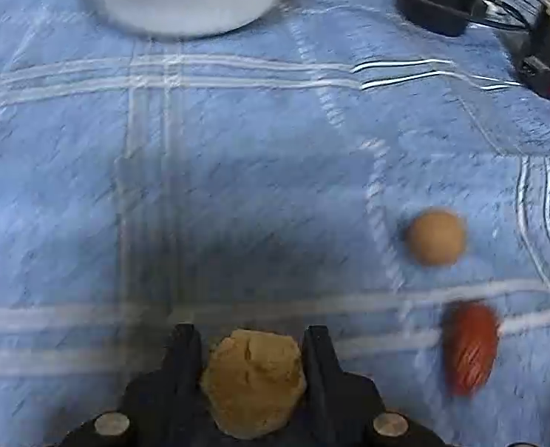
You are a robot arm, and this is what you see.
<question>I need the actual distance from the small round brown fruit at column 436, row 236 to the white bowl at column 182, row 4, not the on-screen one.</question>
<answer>The distance separating the small round brown fruit at column 436, row 236 and the white bowl at column 182, row 4 is roughly 5.8 inches.</answer>
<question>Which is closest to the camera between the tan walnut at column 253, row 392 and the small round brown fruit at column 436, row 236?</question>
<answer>Depth-wise, of the tan walnut at column 253, row 392 and the small round brown fruit at column 436, row 236, the nearer is the tan walnut.</answer>
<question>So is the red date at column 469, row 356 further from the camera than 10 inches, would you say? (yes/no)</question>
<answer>No.</answer>
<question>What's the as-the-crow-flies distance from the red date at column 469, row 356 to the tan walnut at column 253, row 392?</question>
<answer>The Euclidean distance from the red date at column 469, row 356 to the tan walnut at column 253, row 392 measures 2.5 inches.</answer>
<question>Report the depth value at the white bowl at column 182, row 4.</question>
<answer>The range from the camera to the white bowl at column 182, row 4 is 7.4 inches.</answer>
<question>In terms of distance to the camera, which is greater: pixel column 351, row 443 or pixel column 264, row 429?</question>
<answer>In terms of distance to the camera, between pixel column 351, row 443 and pixel column 264, row 429 the larger belongs to pixel column 264, row 429.</answer>
